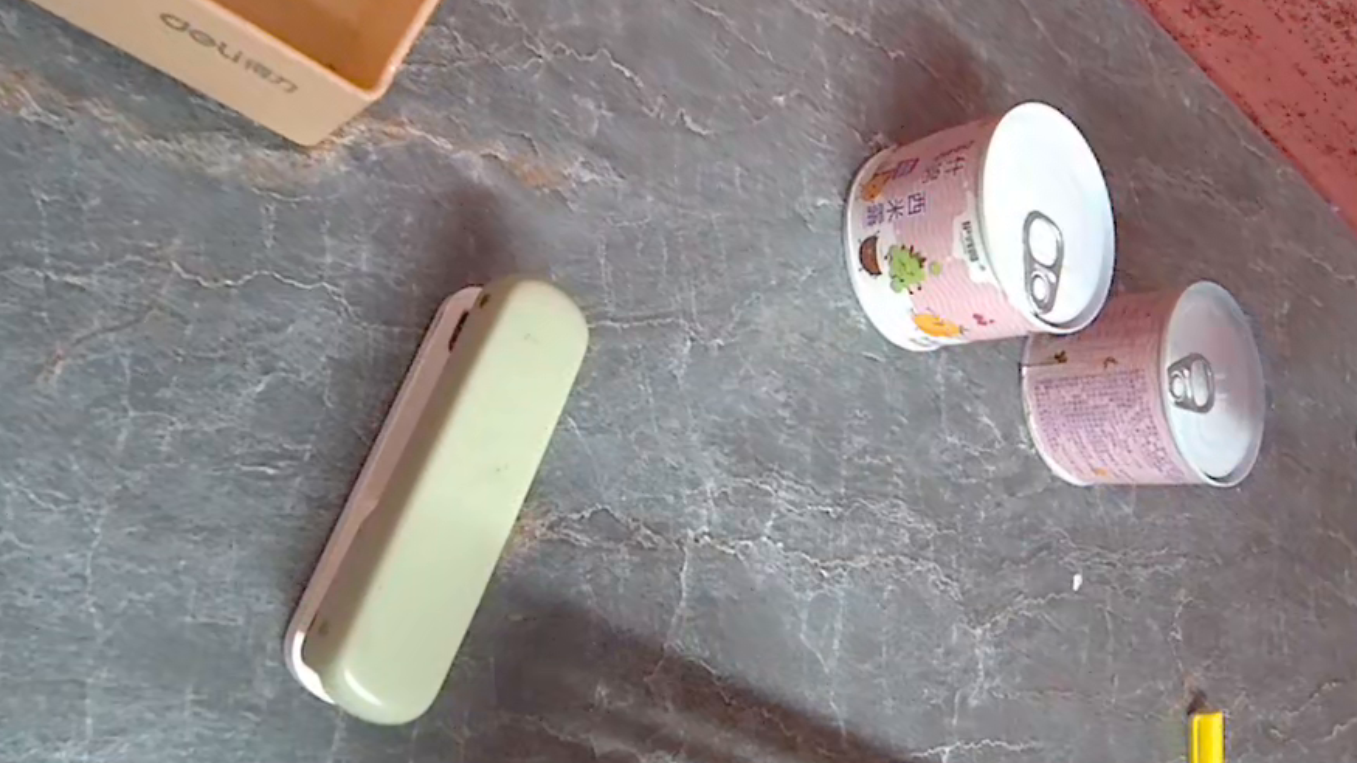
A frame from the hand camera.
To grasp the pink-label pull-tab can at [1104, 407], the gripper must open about 0.096 m.
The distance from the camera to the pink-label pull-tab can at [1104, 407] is 0.410 m.
